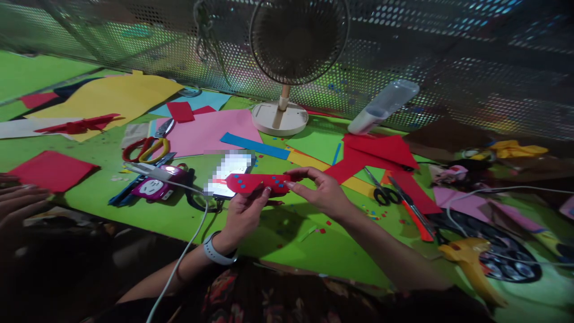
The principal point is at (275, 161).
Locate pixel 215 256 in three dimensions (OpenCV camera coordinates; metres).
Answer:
(-0.090, 0.190, 0.214)

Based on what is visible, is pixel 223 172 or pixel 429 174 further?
pixel 429 174

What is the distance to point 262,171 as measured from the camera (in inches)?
14.67

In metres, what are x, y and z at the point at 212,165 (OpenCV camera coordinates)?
(-0.167, 0.014, 0.376)

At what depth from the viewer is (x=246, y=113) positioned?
497 millimetres

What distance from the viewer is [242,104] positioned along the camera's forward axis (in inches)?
20.80

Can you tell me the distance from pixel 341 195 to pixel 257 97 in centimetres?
54.3

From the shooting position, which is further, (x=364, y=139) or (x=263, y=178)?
(x=364, y=139)

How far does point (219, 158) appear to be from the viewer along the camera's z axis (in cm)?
38.7

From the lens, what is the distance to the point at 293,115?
46.3 centimetres

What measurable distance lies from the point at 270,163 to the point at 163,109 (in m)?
0.442

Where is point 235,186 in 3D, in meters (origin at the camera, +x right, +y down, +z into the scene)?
(-0.064, 0.052, 0.225)

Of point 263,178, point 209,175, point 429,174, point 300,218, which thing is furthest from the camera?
point 429,174

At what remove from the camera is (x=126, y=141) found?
39.8cm

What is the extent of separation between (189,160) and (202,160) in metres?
0.033

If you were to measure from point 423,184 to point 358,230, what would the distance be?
36.7 centimetres

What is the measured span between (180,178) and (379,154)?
55.4cm

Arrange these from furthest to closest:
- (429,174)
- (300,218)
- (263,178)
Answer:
(429,174), (300,218), (263,178)

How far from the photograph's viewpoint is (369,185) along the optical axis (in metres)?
0.377

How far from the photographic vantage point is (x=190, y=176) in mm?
349

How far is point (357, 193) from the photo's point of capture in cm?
36.3

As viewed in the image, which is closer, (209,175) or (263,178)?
(263,178)

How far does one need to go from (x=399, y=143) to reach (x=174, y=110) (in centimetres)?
74.1
